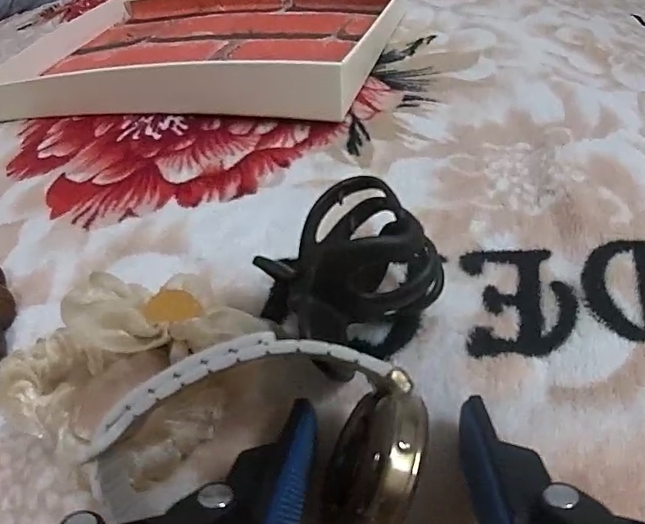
How far away from the viewer does pixel <248, 386> sit?
Answer: 0.137 m
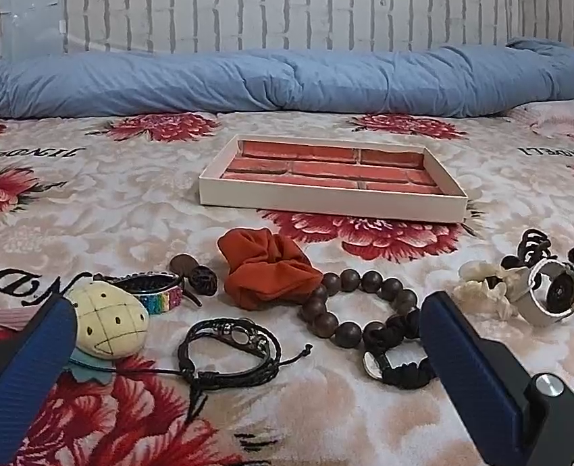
How far away from the viewer does pixel <75, 76> sit?
Answer: 0.944 m
